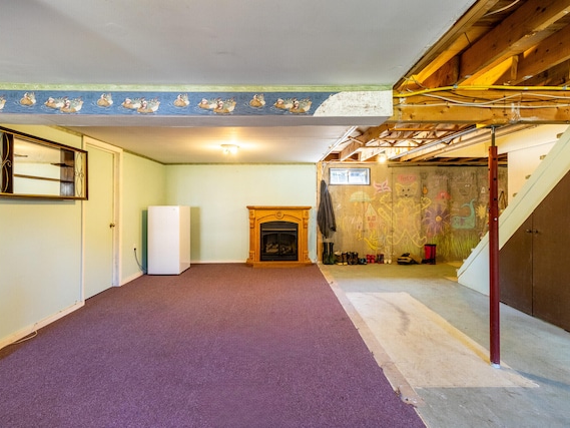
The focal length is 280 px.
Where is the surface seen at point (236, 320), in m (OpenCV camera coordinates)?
(-0.53, 1.17, 3.10)

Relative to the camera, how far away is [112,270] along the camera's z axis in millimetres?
4403

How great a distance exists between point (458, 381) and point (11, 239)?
13.0ft

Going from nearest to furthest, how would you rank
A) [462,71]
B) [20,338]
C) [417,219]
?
[462,71], [20,338], [417,219]

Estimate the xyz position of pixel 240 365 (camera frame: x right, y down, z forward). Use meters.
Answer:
(-0.35, 1.20, 2.22)

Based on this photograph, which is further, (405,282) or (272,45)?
(405,282)

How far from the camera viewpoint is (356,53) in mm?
1653

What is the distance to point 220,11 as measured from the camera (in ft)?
4.19

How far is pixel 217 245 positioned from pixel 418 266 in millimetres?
4350

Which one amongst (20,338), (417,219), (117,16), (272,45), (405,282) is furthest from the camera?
(417,219)

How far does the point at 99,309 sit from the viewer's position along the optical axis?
342 cm

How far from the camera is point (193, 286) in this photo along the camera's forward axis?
441 centimetres

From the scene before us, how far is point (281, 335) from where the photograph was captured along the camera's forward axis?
2.74 meters

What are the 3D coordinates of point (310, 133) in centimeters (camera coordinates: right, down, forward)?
(31, -101, 355)

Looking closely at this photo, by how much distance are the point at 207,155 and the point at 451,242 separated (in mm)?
5699

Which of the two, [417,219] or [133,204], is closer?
[133,204]

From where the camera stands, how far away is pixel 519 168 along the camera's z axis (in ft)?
15.5

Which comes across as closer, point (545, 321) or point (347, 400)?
point (347, 400)

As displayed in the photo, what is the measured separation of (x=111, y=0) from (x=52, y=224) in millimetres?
2823

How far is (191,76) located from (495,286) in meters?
2.82

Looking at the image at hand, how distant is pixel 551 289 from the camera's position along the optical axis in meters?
3.11

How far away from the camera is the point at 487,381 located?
6.76 feet

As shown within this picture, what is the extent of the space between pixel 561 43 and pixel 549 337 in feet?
8.52
